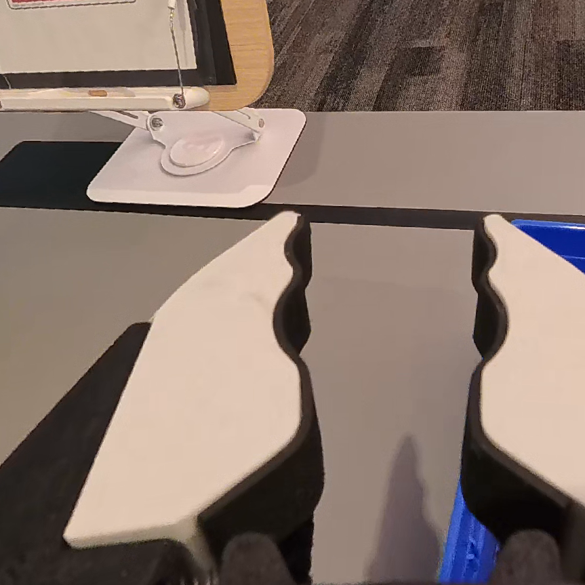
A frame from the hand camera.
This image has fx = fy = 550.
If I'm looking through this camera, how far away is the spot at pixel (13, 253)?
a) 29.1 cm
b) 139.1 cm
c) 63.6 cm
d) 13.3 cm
c
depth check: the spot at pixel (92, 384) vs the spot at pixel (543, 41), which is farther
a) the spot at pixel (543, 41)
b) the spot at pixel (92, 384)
a
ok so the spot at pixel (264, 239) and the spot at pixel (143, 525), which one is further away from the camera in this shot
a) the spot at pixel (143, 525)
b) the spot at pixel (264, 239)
b
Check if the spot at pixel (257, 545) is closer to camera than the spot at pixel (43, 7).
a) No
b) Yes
b
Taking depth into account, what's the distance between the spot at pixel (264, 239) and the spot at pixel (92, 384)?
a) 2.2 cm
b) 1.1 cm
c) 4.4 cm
c
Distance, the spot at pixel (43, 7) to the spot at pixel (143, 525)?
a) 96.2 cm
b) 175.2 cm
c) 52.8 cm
c
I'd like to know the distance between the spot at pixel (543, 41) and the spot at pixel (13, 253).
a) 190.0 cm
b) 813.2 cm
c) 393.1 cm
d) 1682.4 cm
a
